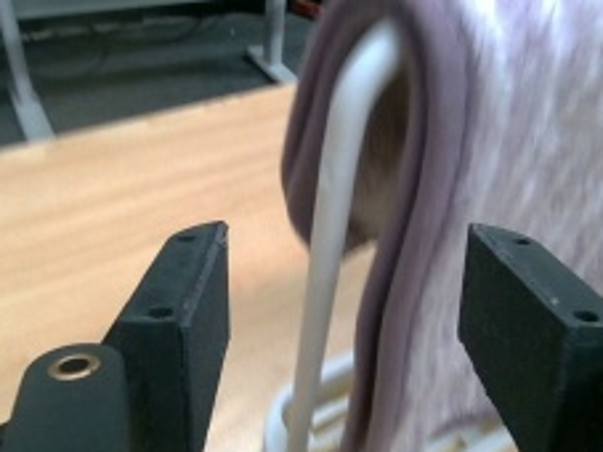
### Quick one: depth of the point at (147, 166)? Use centimetres.
About 38.4 cm.

### How far into the scene is the point at (152, 91), counting from the camera? Use centimetres.
About 169.0 cm.

### In terms of distance from the camera, does the point at (160, 97) exceed the point at (381, 408)? (yes/no)
Yes.

### In this picture, how far from the camera is the point at (243, 312)? Use centimetres.
About 29.9 cm.

### Depth reading at the point at (251, 360)? Use centimetres.
About 27.8 cm.

### If you measured straight from the point at (160, 97) to the point at (381, 408) with a ruler, what would you get? Use centimetres.
About 162.1 cm.

### Give me the depth of the point at (99, 408). Use centimetres.
About 5.9 cm.

